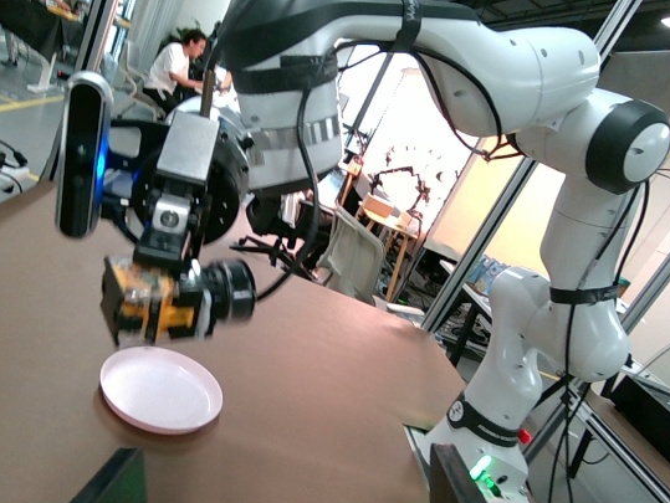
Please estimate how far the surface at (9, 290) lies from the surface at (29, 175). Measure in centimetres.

63.5 centimetres.

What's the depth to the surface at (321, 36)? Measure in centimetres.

42.4 centimetres.

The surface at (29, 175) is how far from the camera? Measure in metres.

1.289 metres.

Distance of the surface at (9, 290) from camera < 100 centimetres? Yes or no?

Yes.

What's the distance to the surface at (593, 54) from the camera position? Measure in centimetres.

53.7 centimetres.

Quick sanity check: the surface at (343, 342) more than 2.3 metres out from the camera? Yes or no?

No.

